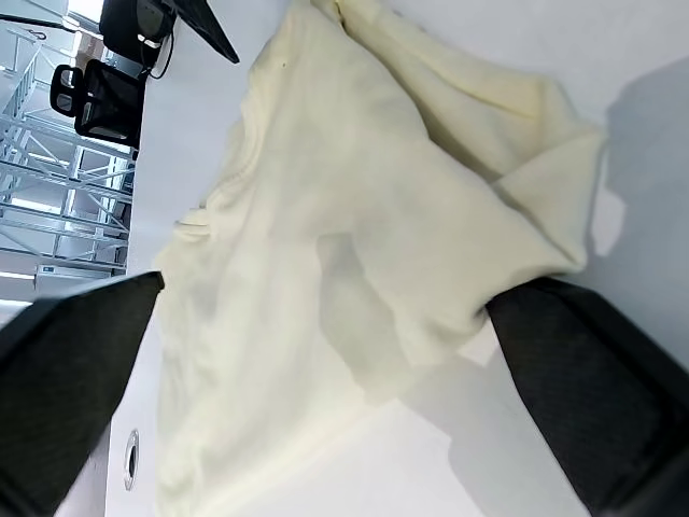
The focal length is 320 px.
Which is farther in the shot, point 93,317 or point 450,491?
point 450,491

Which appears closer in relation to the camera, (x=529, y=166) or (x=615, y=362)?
(x=615, y=362)

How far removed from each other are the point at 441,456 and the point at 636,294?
0.231 feet

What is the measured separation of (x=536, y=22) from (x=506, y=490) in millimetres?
133

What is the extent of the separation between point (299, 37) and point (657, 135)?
191 millimetres

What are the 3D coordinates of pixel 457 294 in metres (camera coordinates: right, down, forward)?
(0.028, 0.005, 0.081)

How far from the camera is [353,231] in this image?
11.9 centimetres

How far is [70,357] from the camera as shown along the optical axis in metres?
0.063

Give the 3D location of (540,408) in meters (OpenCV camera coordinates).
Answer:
(0.041, 0.028, 0.067)

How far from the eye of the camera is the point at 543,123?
0.299 ft

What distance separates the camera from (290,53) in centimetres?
20.5

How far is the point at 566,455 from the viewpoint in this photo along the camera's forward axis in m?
0.062

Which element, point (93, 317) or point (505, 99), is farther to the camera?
point (505, 99)

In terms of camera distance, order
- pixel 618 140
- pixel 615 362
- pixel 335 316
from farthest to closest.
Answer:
1. pixel 335 316
2. pixel 618 140
3. pixel 615 362

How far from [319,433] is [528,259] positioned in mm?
89

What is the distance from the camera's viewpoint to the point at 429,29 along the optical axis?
13.3 centimetres

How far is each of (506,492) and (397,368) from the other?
0.042 metres

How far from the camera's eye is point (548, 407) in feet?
0.215

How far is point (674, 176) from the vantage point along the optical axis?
7.0 cm

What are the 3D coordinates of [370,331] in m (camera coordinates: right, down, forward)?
(0.008, 0.018, 0.103)

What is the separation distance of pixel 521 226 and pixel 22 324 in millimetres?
102

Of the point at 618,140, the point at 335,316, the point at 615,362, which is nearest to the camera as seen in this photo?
the point at 615,362

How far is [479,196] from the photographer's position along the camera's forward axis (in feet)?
0.269
